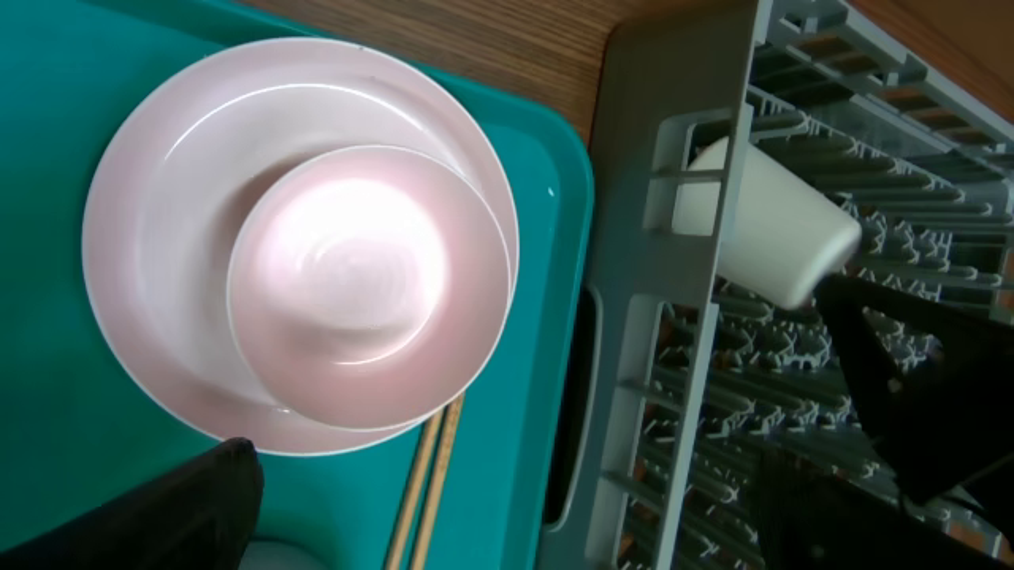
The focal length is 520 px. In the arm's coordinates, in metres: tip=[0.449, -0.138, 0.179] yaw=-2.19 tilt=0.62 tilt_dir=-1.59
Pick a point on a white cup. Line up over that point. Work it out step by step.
White cup: at (794, 243)
Spot straight below the gripper: (321, 317)
Offset right in the picture ≈ 0.211 m
Offset up in the picture ≈ 0.036 m
Picture right, in the arm's axes = (cos(yaw), sin(yaw)) = (cos(-2.19), sin(-2.19)) = (-0.580, -0.814)
Picture up, in the arm's axes = (-sin(yaw), cos(yaw)) = (0.814, -0.580)
Move = offset right × picture right + offset up × picture up = 0.211 × (-0.580, -0.814) + 0.036 × (0.814, -0.580) = (-0.093, -0.193) m
New position = tip + move = (0.449, -0.138) + (-0.093, -0.193) = (0.356, -0.331) m
Distance to move = √((-0.093)² + (-0.193)²) = 0.214 m
Lined up already (within 0.02 m)? 0.214 ≥ 0.02, so no
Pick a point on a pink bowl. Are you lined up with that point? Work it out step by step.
Pink bowl: at (371, 292)
Spot straight below the gripper: (321, 317)
Offset right in the picture ≈ 0.024 m
Offset up in the picture ≈ 0.010 m
Picture right, in the arm's axes = (cos(yaw), sin(yaw)) = (cos(-2.19), sin(-2.19)) = (-0.580, -0.814)
Picture up, in the arm's axes = (-sin(yaw), cos(yaw)) = (0.814, -0.580)
Move = offset right × picture right + offset up × picture up = 0.024 × (-0.580, -0.814) + 0.010 × (0.814, -0.580) = (-0.006, -0.025) m
New position = tip + move = (0.449, -0.138) + (-0.006, -0.025) = (0.443, -0.163) m
Distance to move = √((-0.006)² + (-0.025)²) = 0.026 m
Lined up (within 0.02 m)? 0.026 ≥ 0.02, so no
